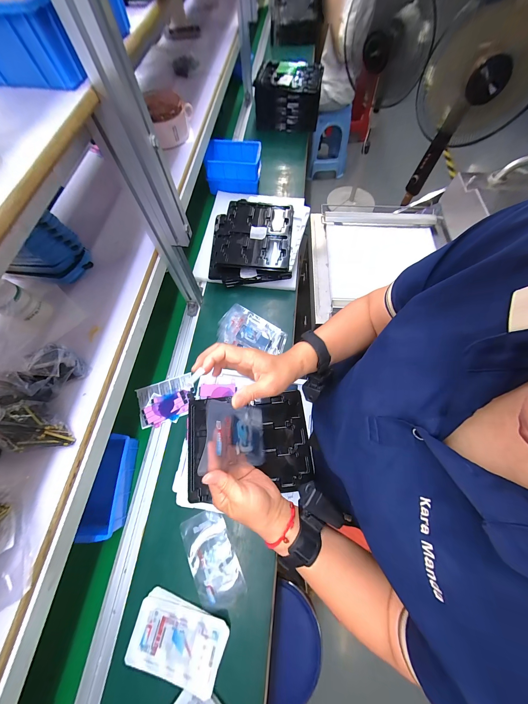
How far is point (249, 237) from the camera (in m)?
0.76
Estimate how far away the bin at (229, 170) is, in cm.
90.9
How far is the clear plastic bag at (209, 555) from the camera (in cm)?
51.0
